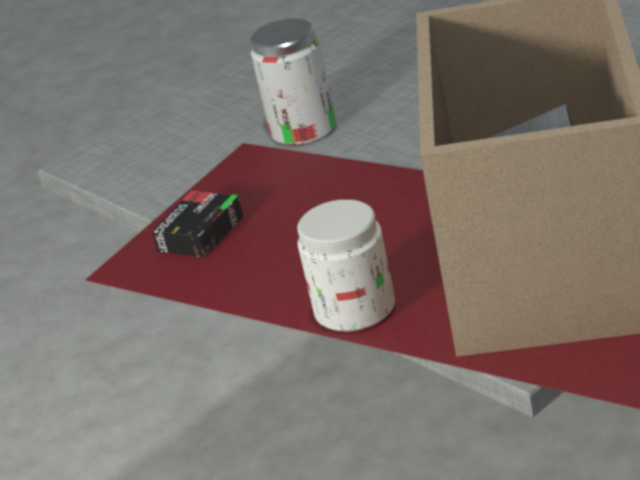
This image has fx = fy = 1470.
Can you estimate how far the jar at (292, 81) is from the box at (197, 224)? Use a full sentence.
In the real scene, the box at (197, 224) and the jar at (292, 81) are separated by 23 cm, point to point.

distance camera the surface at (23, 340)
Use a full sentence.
The surface at (23, 340) sits 297 cm from the camera.

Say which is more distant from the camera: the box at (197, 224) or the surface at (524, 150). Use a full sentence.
Out of the box at (197, 224) and the surface at (524, 150), the one further from the camera is the box at (197, 224).

